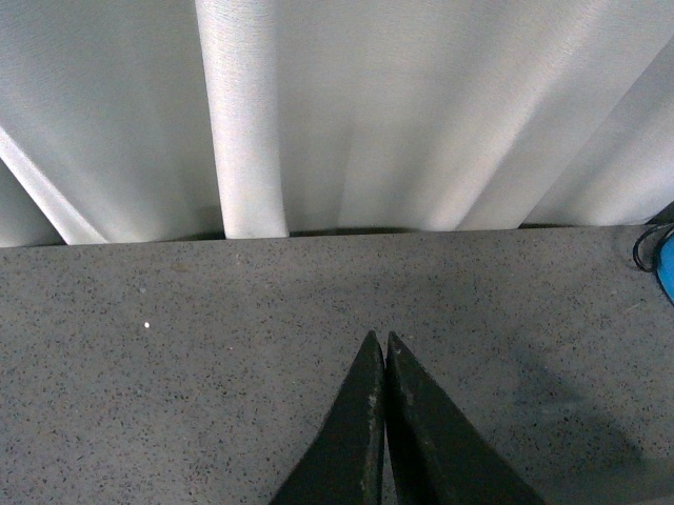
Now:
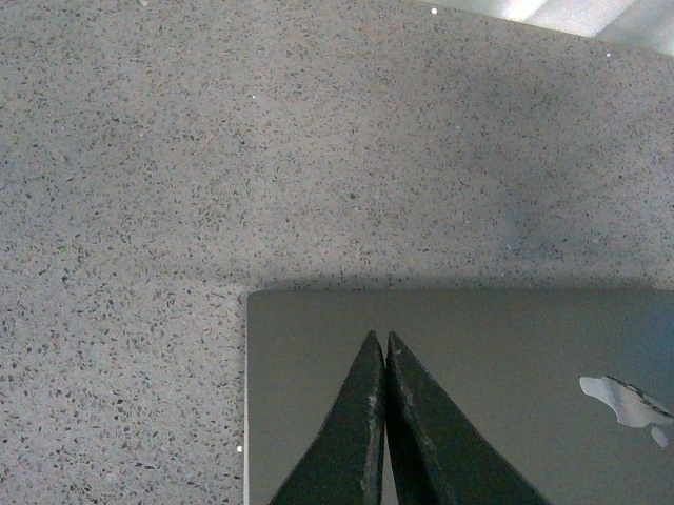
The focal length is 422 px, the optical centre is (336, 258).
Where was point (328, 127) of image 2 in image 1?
[296, 364]
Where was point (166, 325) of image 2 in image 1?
out of view
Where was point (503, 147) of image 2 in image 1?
[456, 346]
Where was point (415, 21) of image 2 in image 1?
[360, 253]
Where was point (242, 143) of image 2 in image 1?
[224, 394]
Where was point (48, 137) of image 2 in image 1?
[65, 422]
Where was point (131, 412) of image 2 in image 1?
out of view
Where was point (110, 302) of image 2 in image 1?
out of view
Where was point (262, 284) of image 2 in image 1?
out of view
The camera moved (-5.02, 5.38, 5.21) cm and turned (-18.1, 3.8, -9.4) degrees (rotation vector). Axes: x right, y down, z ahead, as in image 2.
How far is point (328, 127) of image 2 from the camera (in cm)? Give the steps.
Same point in image 1: (296, 364)
Lens distortion: small
Corrected for the turn = (296, 364) rotated by (18.1, -3.8, 9.4) degrees = (263, 219)
Shift in y = 219 - 127 = 92 px
Pixels from centre = 219 - 258 = -39 px
Depth = (focal length * move down - pixels from centre * move ahead) / shift = (422 * 5.38 - (-39) * 5.21) / 92 = (2270.36 - (-203.19)) / 92 = 2473.55 / 92 = 26.9 cm
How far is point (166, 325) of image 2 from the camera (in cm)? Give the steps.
Same point in image 1: out of view, so can't triangulate
Estimated depth ~ 21.8 cm
